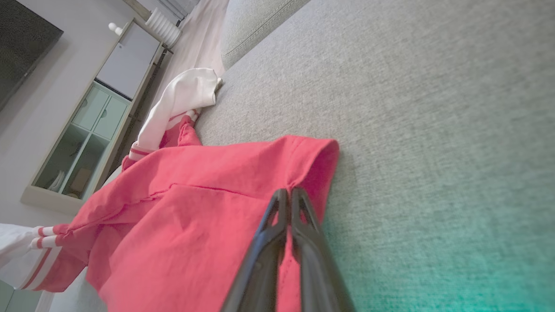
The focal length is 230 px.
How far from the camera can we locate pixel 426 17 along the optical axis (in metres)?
0.121

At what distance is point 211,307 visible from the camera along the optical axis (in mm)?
103

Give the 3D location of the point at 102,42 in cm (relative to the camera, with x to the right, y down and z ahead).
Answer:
(-181.0, -117.9, 253.0)

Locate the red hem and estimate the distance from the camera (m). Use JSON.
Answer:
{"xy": [310, 177], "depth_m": 0.106}

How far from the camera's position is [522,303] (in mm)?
54

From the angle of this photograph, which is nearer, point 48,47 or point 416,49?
point 416,49

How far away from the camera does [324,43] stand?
171mm

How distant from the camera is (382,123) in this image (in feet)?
0.354

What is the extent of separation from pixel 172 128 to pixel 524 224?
271 millimetres

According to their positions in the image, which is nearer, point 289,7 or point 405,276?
point 405,276

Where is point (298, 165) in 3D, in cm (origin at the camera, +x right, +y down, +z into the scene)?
(1.0, 0.5, 10.6)

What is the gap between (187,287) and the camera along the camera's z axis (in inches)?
4.40

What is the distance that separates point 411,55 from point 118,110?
8.073ft

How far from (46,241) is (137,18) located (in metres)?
3.086

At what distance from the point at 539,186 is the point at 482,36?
6.9 centimetres

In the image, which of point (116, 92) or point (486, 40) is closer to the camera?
point (486, 40)

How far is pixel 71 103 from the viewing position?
82.77 inches

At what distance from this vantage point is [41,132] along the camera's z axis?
186.2cm
